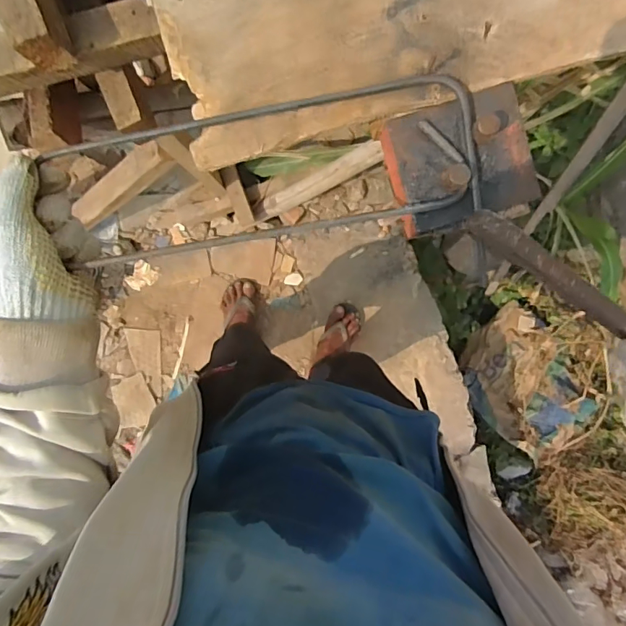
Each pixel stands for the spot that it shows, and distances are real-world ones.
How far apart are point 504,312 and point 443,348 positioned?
0.53 m

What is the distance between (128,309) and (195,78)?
1.15 metres

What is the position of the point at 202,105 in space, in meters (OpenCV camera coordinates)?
(-0.087, -0.162, 0.372)

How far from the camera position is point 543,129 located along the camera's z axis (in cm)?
120.4

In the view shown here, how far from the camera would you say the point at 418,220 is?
1.204 feet

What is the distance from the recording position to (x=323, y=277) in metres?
1.39

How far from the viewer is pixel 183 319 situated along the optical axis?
4.660 ft

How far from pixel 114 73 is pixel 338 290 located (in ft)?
3.16

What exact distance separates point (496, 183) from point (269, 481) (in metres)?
0.29

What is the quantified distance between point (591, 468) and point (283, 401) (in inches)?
67.65

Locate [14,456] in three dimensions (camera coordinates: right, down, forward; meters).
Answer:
(-0.215, 0.103, 0.341)

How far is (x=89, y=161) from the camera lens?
1210 mm

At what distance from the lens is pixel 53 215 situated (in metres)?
0.38

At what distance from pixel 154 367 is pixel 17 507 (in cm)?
112.4

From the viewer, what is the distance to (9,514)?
0.34 m

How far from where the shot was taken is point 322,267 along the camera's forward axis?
137.6cm

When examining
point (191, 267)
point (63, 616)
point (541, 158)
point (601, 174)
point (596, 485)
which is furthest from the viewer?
point (596, 485)

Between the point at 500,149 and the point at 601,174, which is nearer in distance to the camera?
the point at 500,149

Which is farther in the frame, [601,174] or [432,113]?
[601,174]

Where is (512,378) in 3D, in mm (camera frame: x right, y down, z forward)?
(761, 249, 1807)

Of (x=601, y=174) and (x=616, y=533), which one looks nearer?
(x=601, y=174)

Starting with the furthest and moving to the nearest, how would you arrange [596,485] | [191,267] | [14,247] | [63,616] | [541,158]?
[596,485]
[191,267]
[541,158]
[14,247]
[63,616]

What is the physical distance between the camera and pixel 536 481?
1.79m
